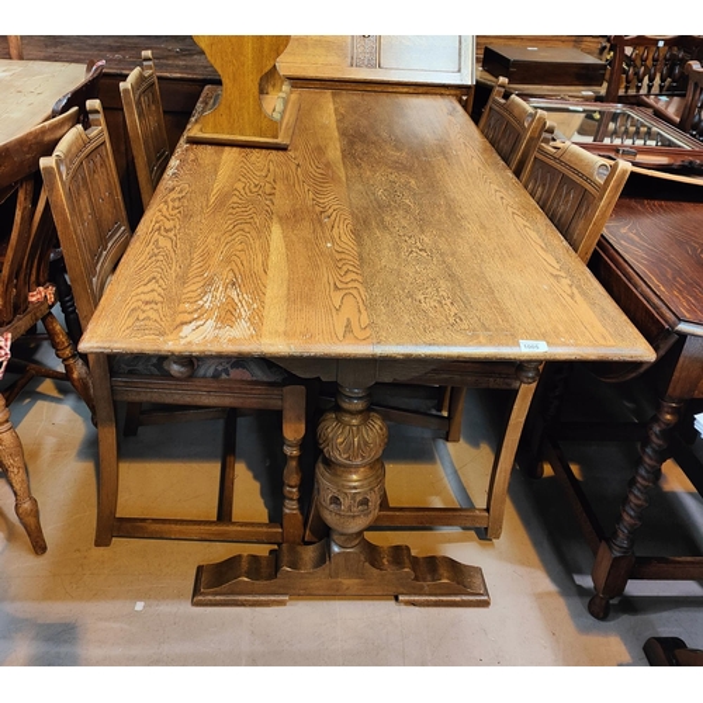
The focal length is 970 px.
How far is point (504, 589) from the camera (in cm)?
204.9
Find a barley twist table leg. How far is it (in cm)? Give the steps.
Pixel: (633, 512)
Endpoints: (594, 616), (672, 400)
Size in pixels = √((672 - 594)² + (616 - 400)²) = 230 px
Physical size ≈ 46.0 cm
Depth = focal length · physical size / size in pixels = 970 · 46.0 / 230 = 194.0 cm
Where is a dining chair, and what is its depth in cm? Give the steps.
Pixel: (163, 374)
Endpoints: (58, 146), (248, 539)
Size in pixels = √((248 - 58)² + (539 - 146)²) = 437 px
Physical size ≈ 85.1 cm
Depth = focal length · physical size / size in pixels = 970 · 85.1 / 437 = 188.9 cm
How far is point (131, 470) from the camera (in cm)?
228.8
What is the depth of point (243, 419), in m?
2.499
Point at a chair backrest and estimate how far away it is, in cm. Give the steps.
Pixel: (86, 207)
Endpoints: (86, 325), (89, 100)
Size in pixels = √((89 - 86)² + (325 - 100)²) = 225 px
Physical size ≈ 42.4 cm
Depth = focal length · physical size / size in pixels = 970 · 42.4 / 225 = 182.8 cm
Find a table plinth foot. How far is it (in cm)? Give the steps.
Pixel: (340, 577)
Endpoints: (197, 577), (484, 579)
Size in pixels = √((484 - 197)² + (579 - 577)²) = 287 px
Physical size ≈ 58.6 cm
Depth = focal length · physical size / size in pixels = 970 · 58.6 / 287 = 198.1 cm
